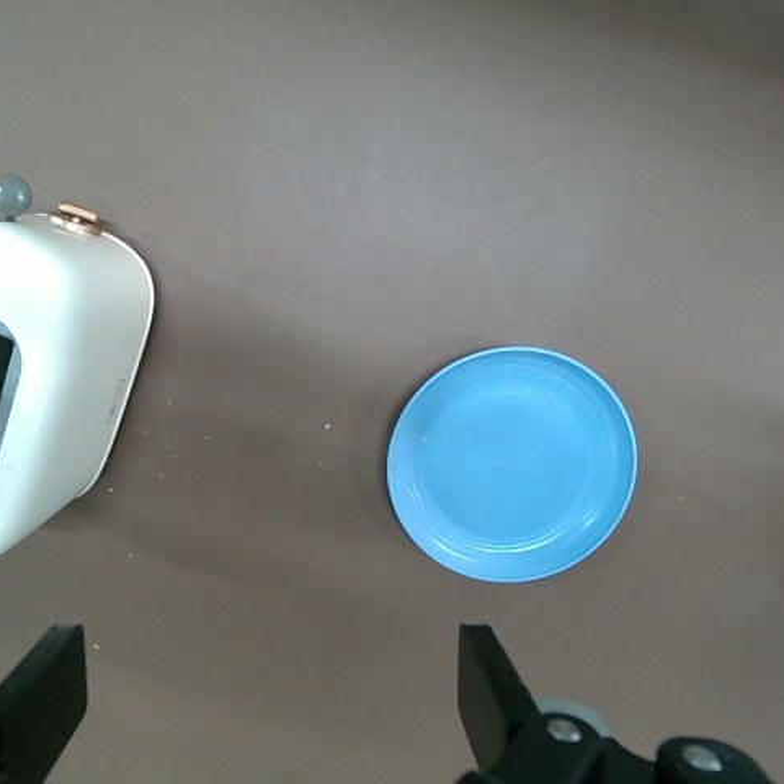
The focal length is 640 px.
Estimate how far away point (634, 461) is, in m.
0.503
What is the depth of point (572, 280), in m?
0.503
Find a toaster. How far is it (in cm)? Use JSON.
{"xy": [38, 301], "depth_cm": 36.3}
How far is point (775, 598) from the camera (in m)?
0.549
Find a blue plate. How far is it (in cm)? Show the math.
Location: (513, 456)
Opposite edges: (387, 463), (636, 463)
Size in the image = 636 - 387 = 249 px
Actual size ≈ 19.9 cm
Distance = focal length * actual size / size in the image = 640 * 19.9 / 249 = 51.1 cm
